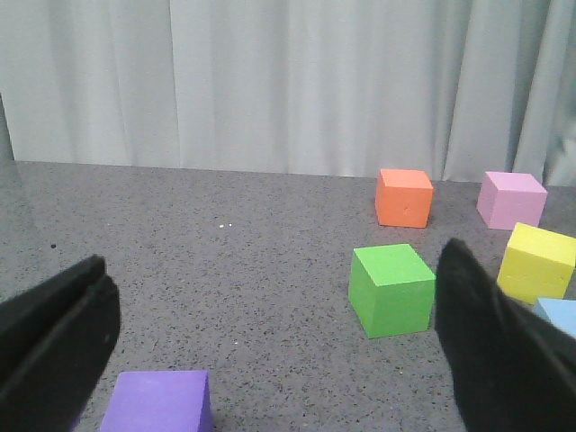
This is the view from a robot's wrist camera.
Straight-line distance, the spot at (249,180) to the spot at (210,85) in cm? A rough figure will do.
16 centimetres

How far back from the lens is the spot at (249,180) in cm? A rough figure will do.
72 centimetres

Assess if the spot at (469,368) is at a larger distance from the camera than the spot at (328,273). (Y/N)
N

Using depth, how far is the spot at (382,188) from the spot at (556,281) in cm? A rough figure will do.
23 centimetres

